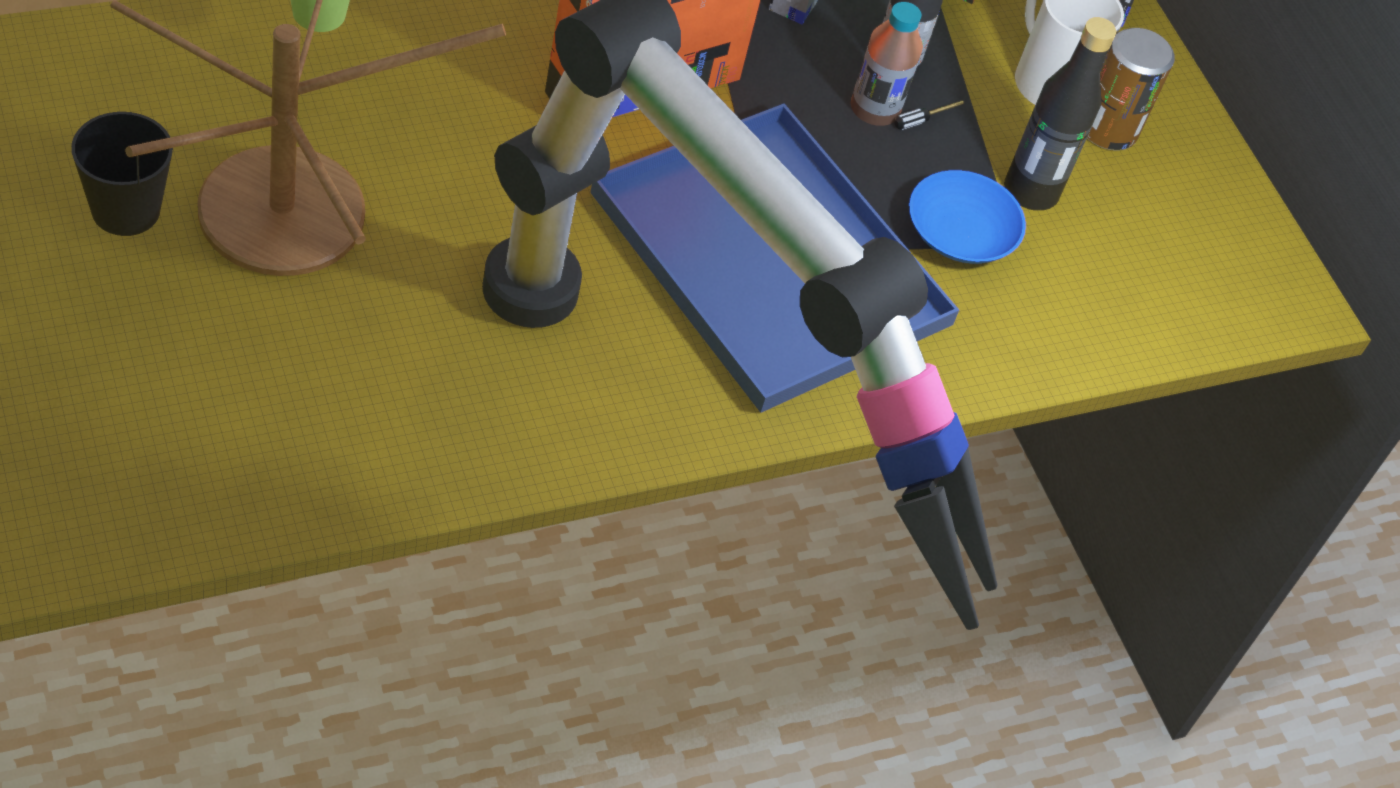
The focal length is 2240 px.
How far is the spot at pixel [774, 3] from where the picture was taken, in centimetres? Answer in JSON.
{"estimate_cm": 240}

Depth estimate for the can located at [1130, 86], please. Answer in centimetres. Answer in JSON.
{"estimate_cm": 229}

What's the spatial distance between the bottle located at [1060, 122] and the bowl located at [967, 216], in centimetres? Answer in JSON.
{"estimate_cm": 14}

